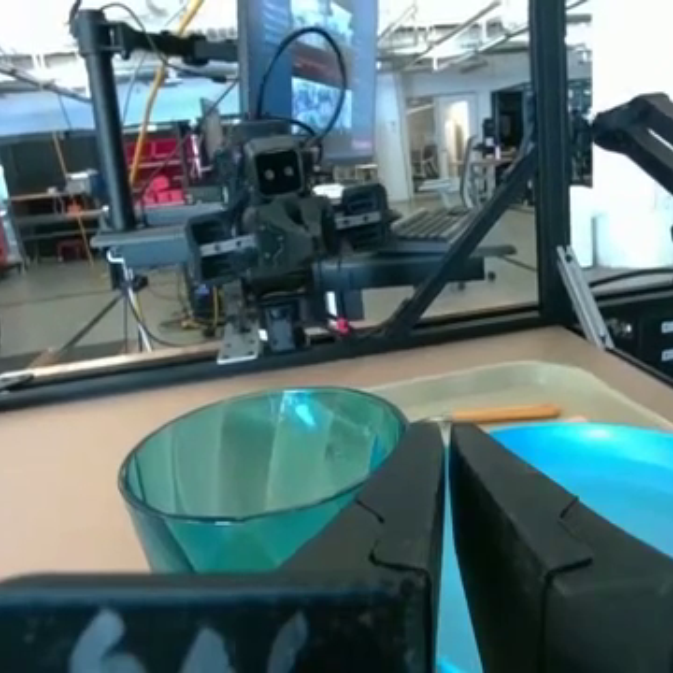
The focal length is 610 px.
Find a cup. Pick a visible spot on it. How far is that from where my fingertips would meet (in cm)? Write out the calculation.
Where the fingertips would meet: pixel (446, 449), depth ≈ 11.0 cm
Cup: pixel (264, 473), depth ≈ 23.4 cm
Forward = object depth - fingertip depth = 23.4 - 11.0 = 12.4 cm
Right of the fingertips ≈ -5.9 cm
Down from the fingertips ≈ 3.1 cm
Total distance = √(forward² + right² + down²) = √(12.4² + (-5.9)² + 3.1²) = 14.1 cm
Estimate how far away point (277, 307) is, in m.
0.77
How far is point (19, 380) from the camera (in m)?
0.80
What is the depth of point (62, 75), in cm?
512.1
